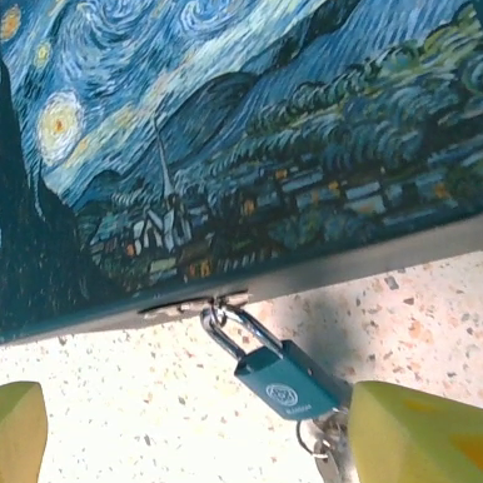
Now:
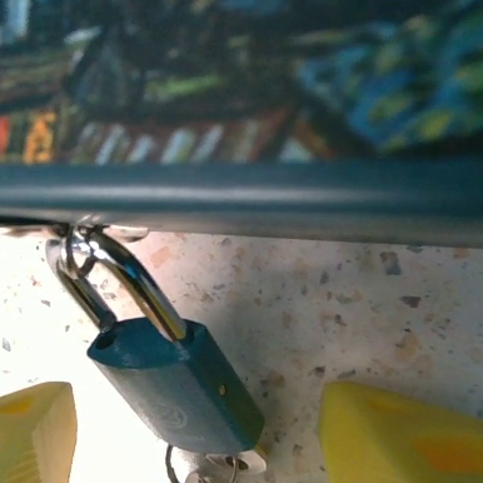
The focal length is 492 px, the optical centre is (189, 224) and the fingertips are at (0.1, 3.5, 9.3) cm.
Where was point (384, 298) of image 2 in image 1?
[394, 304]
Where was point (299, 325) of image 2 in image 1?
[352, 334]
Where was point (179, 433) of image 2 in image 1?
[296, 408]
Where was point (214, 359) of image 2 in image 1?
[300, 357]
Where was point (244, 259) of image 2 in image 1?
[310, 304]
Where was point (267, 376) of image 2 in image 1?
[343, 370]
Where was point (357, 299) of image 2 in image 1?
[379, 309]
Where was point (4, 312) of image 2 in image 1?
[176, 379]
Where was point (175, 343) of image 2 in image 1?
[277, 352]
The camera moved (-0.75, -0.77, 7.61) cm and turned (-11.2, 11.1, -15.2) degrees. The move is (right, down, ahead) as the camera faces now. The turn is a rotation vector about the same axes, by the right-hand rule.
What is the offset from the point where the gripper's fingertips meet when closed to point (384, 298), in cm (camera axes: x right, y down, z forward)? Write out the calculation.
In image 1: (394, 304)
Lens distortion: small
With the camera's turn undone = (394, 304) rotated by (11.2, -11.1, 15.2) degrees = (274, 241)
Shift in x = 274 − 384 = -110 px
Pixels from centre = 274 − 189 = 85 px
Depth = (focal length × move right − pixels from centre × move ahead) / shift = (492 × (-0.75) − 85 × 7.61) / (-110) = (-369 − 646.85) / (-110) = -1015.85 / (-110) = 9.2 cm
Right of the camera = (x − centre x) × depth / focal length = (384 − 189) × 9.2 / 492 = 3.6 cm
Down from the camera = (y − centre y) × depth / focal length = (298 − 224) × 9.2 / 492 = 1.4 cm
Offset = (right, down, depth) − fingertips = (3.6, 1.4, 9.2) − (0.1, 3.5, 9.3) = (3.5, -2.1, -0.1) cm
Would the fingertips close on that exact spot? maybe
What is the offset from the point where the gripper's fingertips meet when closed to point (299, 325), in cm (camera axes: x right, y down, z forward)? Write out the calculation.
In image 1: (352, 334)
Lens distortion: small
With the camera's turn undone = (352, 334) rotated by (11.2, -11.1, 15.2) degrees = (230, 258)
Shift in x = 230 − 299 = -69 px
Pixels from centre = 230 − 189 = 41 px
Depth = (focal length × move right − pixels from centre × move ahead) / shift = (492 × (-0.75) − 41 × 7.61) / (-69) = (-369 − 312.01) / (-69) = -681.01 / (-69) = 9.9 cm
Right of the camera = (x − centre x) × depth / focal length = (299 − 189) × 9.9 / 492 = 2.2 cm
Down from the camera = (y − centre y) × depth / focal length = (325 − 224) × 9.9 / 492 = 2.0 cm
Offset = (right, down, depth) − fingertips = (2.2, 2.0, 9.9) − (0.1, 3.5, 9.3) = (2.1, -1.5, 0.6) cm
Would the fingertips close on that exact spot? maybe
